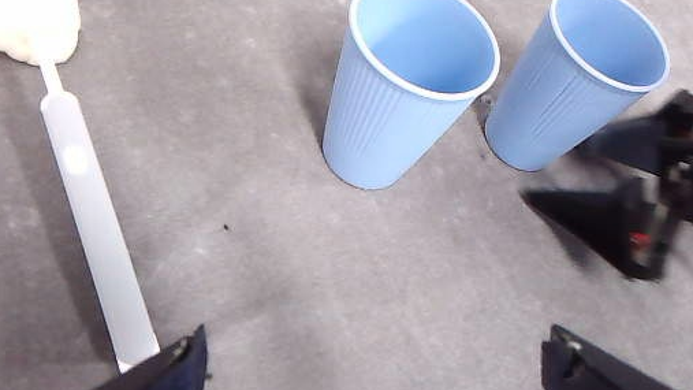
Query: A gripper heading camera-right to come level with the handle halts here. Which error is this, stopped short or overshot?
Result: overshot
Query: Suppose the picture is mirrored left-to-right. Is the cup then to the right or left of the handle?
Result: left
